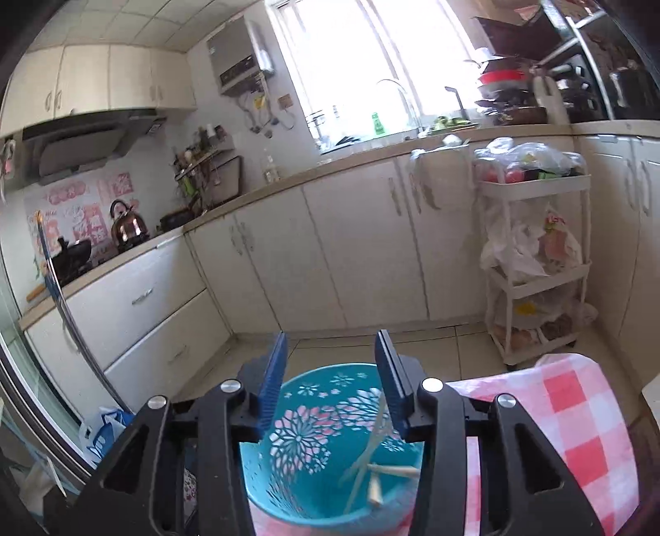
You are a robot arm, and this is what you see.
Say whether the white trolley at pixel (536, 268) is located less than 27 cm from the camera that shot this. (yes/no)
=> no
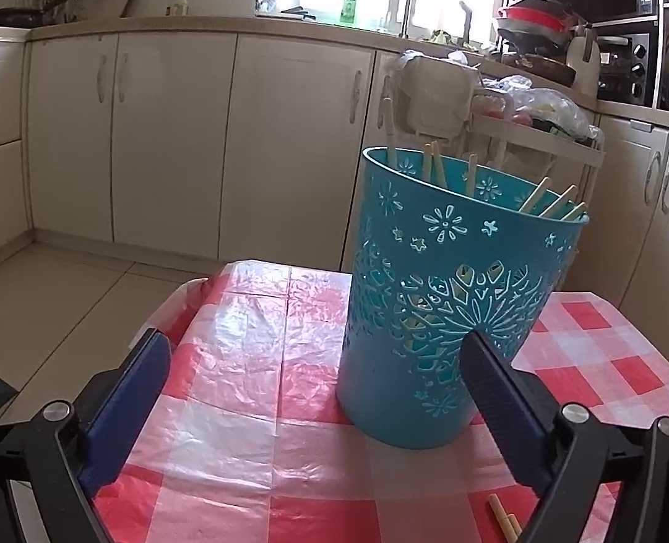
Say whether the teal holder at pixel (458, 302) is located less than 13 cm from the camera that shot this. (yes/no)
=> no
